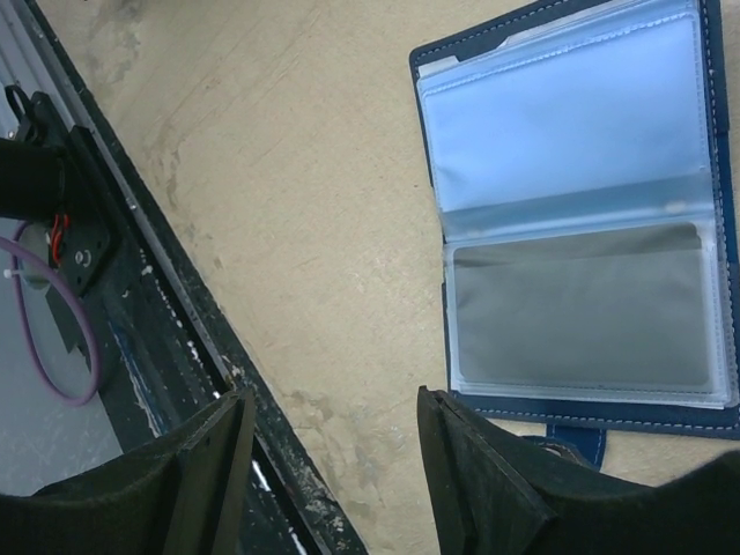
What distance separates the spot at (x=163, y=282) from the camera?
34.5cm.
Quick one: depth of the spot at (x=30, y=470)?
44.0cm.
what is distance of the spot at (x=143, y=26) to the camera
36.6cm.
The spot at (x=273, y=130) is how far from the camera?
28.9cm.
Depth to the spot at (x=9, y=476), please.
46.6cm.
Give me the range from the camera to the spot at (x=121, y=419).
35.6cm.
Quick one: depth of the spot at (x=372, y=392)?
24.8cm.
